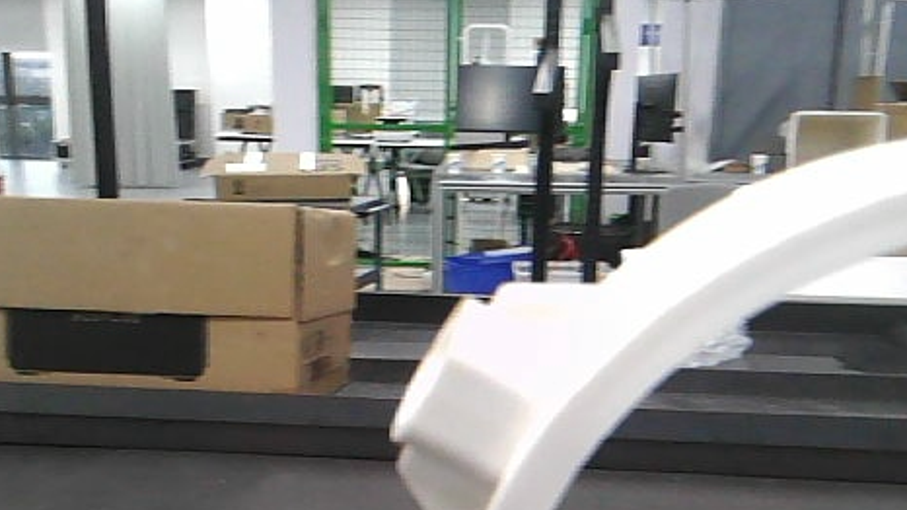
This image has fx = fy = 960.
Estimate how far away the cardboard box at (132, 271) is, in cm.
110.7
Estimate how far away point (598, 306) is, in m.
0.09
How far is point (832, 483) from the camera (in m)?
1.05
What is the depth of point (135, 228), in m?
1.05
